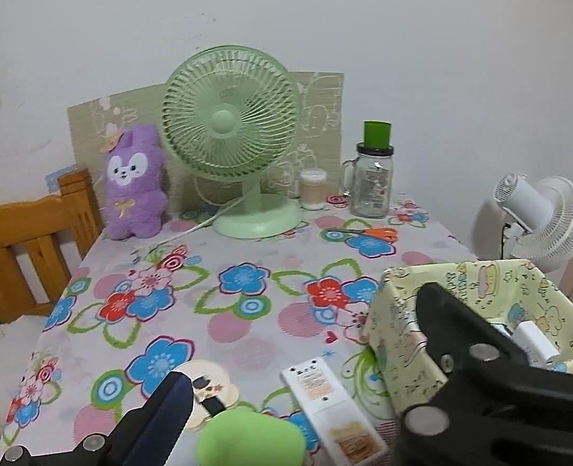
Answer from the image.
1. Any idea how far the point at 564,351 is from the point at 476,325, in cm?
29.3 centimetres
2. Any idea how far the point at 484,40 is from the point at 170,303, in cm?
91.1 centimetres
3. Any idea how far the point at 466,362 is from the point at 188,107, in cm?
46.7 centimetres
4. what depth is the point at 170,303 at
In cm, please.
41.7 centimetres
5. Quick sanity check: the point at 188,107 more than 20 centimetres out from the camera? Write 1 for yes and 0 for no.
1
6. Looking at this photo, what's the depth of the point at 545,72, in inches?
25.9 inches
